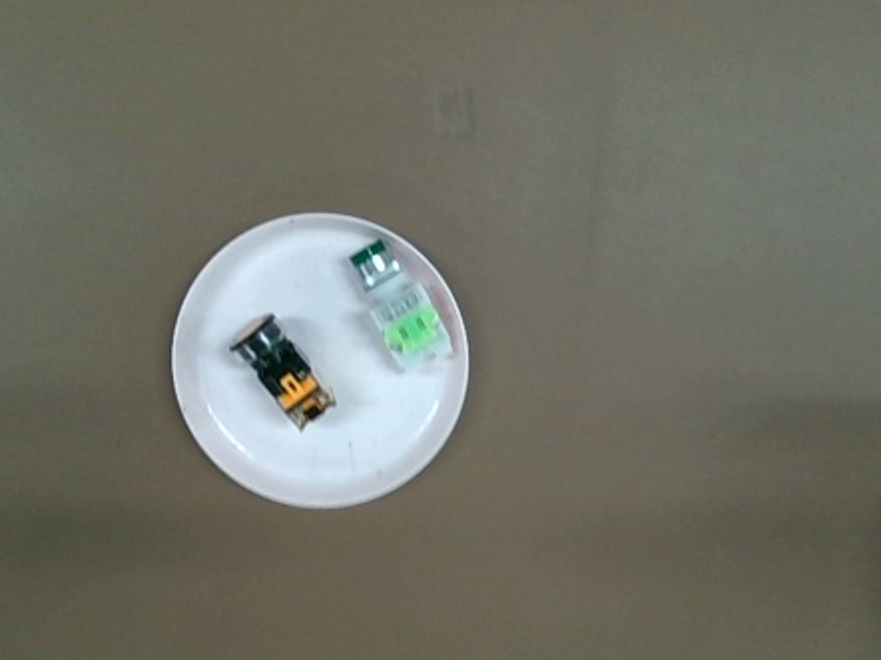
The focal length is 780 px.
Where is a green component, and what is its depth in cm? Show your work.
Location: (411, 331)
Edges: (389, 345), (440, 317)
Apparent size = √((440 − 389)² + (345 − 317)²) = 58 px
Physical size ≈ 3.5 cm
Depth = focal length × physical size / apparent size = 780 × 3.5 / 58 = 47.1 cm
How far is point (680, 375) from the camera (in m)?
0.52
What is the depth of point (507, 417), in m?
0.52
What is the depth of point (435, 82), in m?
0.47
